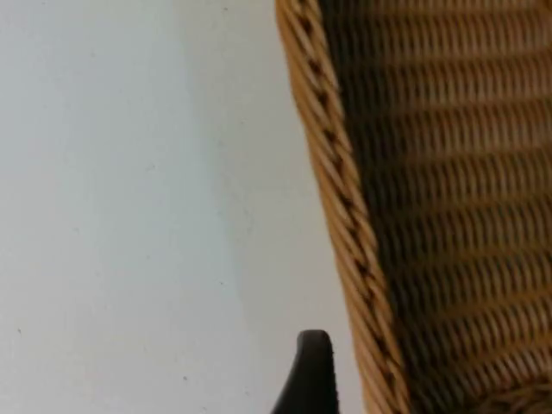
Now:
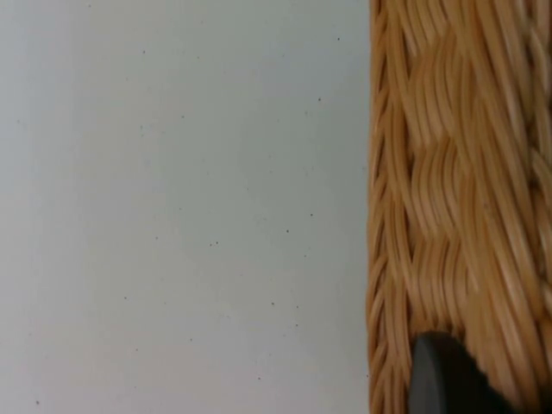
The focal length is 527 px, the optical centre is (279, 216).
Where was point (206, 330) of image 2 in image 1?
[157, 242]
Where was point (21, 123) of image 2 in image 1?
out of view
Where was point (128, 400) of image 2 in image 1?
[95, 311]
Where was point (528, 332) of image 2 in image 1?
moved
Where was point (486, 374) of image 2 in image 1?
on the gripper
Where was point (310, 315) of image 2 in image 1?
[257, 213]
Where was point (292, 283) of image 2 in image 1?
[234, 186]
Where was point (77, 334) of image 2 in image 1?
[36, 261]
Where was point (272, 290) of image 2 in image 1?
[214, 196]
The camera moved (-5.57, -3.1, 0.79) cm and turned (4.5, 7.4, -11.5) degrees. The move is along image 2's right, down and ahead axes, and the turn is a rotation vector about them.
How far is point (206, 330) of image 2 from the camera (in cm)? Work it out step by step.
In image 1: (157, 242)
Lens distortion: small
With the camera's turn undone = (157, 242) rotated by (-4.5, -7.4, 11.5) degrees = (75, 252)
Disparity in x = 75 - 206 = -131 px
Pixels from centre = 75 - 279 = -204 px
Depth = (focal length · move right - pixels from centre · move ahead) / disparity = (527 · (-5.57) - (-204) · 0.79) / (-131) = (-2935.39 - (-161.16)) / (-131) = -2774.23 / (-131) = 21.2 cm
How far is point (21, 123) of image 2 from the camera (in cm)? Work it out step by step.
In image 1: out of view, so can't triangulate
Depth by eye ≈ 19.7 cm
